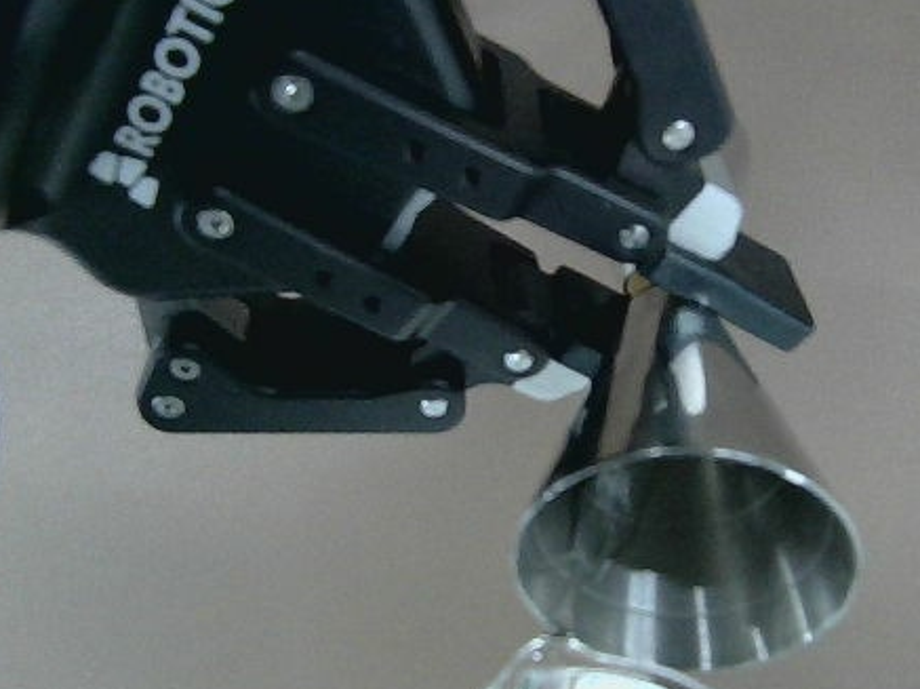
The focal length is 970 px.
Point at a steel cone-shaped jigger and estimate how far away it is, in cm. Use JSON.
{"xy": [683, 542], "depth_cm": 15.8}
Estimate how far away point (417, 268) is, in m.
0.160
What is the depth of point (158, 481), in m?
0.443
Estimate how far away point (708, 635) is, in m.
0.149
